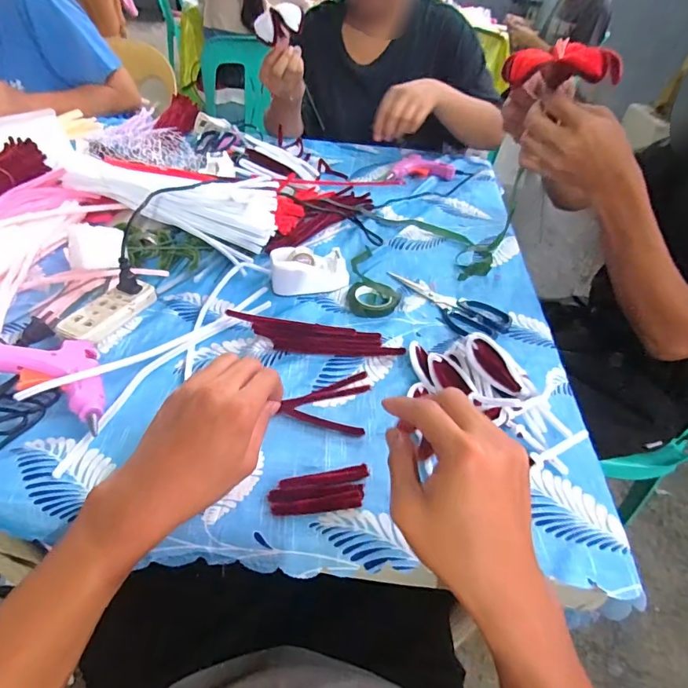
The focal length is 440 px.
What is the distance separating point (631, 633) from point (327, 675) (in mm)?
852

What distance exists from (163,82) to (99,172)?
3.464 ft

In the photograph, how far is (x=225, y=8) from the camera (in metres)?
1.80

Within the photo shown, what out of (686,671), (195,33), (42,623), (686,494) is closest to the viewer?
(42,623)

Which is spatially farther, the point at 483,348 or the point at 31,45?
the point at 31,45

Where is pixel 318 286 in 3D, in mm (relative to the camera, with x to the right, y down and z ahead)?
(-33, -75, 570)

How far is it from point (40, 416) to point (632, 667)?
1152 mm

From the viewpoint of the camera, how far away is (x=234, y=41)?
5.354ft

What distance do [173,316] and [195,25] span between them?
2.26 metres

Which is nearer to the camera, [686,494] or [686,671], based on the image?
[686,671]

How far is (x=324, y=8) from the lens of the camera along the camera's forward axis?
40.89 inches

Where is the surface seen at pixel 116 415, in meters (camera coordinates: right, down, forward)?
(-0.215, 0.068, 0.413)

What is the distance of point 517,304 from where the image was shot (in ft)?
1.95

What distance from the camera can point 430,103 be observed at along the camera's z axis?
2.597ft

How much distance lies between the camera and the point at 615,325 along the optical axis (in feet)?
2.53

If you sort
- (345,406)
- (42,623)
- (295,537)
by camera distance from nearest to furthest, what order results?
(42,623) → (295,537) → (345,406)

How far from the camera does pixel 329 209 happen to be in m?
0.73

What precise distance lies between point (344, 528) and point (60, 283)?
0.47 metres

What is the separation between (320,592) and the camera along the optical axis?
1.608 feet

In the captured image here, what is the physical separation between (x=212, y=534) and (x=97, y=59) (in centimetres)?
107.7

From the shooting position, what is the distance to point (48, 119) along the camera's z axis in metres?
0.73

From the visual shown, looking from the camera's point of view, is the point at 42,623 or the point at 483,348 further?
the point at 483,348

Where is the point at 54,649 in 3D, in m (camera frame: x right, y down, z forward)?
(-0.178, 0.188, 0.269)
